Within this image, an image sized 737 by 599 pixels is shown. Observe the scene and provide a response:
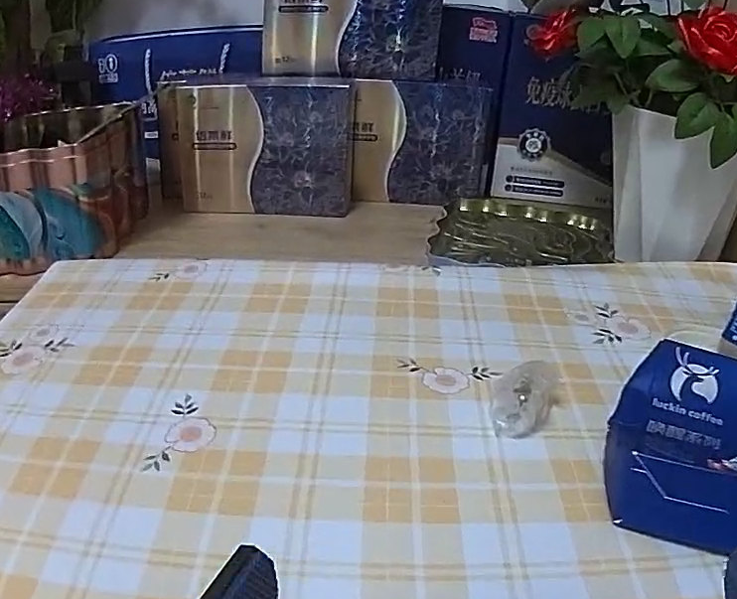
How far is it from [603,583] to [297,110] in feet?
1.975

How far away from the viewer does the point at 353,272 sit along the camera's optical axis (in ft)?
1.767

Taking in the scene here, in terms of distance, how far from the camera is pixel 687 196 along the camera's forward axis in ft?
1.846

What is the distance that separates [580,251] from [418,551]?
497mm

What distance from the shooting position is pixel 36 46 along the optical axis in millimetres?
816

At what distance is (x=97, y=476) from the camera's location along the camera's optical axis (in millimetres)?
314

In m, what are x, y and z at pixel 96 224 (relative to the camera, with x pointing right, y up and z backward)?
(-0.300, 0.088, -0.622)

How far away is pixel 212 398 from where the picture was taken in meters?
0.379

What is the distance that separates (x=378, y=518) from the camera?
0.961ft

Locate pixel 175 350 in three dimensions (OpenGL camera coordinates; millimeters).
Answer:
(-142, -33, -430)

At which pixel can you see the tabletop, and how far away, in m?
(402, 542), 0.278 m

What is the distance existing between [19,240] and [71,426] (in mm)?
358

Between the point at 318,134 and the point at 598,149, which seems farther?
the point at 598,149

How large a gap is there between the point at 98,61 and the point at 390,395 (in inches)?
28.10

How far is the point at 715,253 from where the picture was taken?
60.9 cm

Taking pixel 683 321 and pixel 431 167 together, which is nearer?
pixel 683 321

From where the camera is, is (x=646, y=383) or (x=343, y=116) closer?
(x=646, y=383)

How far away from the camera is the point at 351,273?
53.8 centimetres
